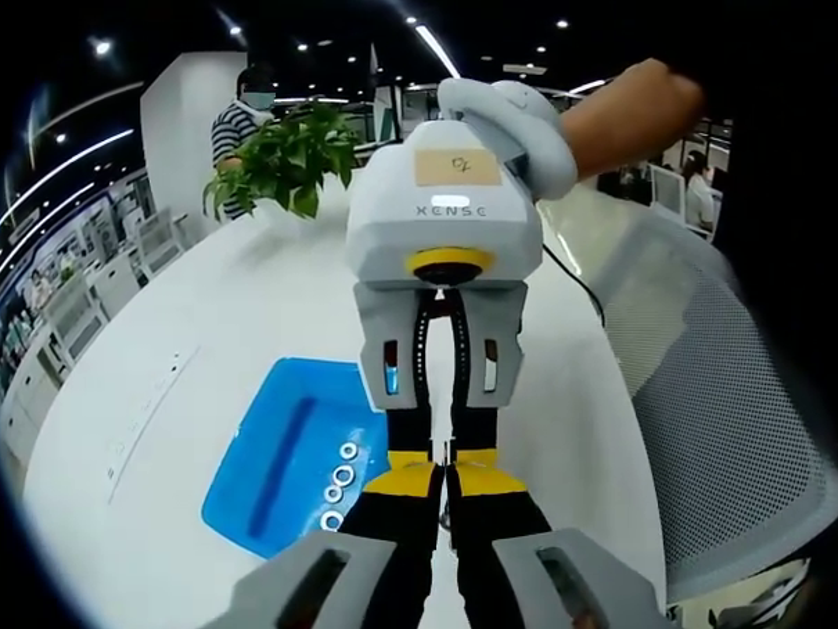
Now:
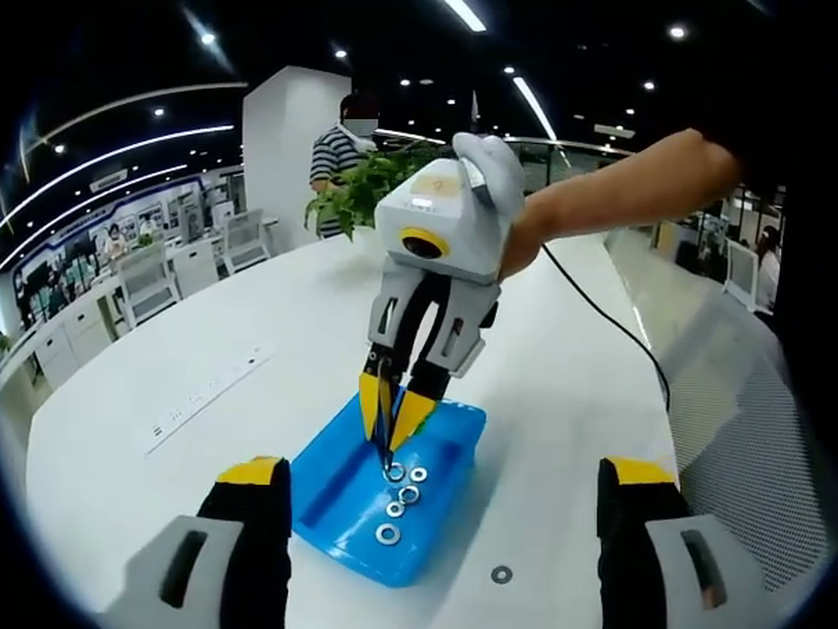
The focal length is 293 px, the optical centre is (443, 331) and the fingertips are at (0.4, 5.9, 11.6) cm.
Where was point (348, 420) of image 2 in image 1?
[268, 402]
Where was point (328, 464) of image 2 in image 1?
[260, 460]
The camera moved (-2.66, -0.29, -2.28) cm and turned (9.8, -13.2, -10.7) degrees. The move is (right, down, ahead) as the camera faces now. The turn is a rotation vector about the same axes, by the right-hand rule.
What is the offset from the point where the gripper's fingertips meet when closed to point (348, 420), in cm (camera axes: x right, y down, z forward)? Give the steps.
In image 1: (268, 402)
Lens distortion: too large to triangulate
Estimated depth ≈ 25.0 cm
Right of the camera ≈ -8.7 cm
Down from the camera ≈ 8.1 cm
From the fingertips = (right, down, depth) − fingertips = (-8.7, 8.1, 25.0) − (0.4, 5.9, 11.6) = (-9.1, 2.2, 13.4) cm
Between the fingers? no
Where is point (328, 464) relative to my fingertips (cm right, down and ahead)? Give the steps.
In image 1: (260, 460)
Lens distortion: too large to triangulate
Estimated depth ≈ 22.7 cm
Right of the camera ≈ -10.1 cm
Down from the camera ≈ 11.8 cm
From the fingertips = (right, down, depth) − fingertips = (-10.1, 11.8, 22.7) − (0.4, 5.9, 11.6) = (-10.5, 5.9, 11.1) cm
Between the fingers? no
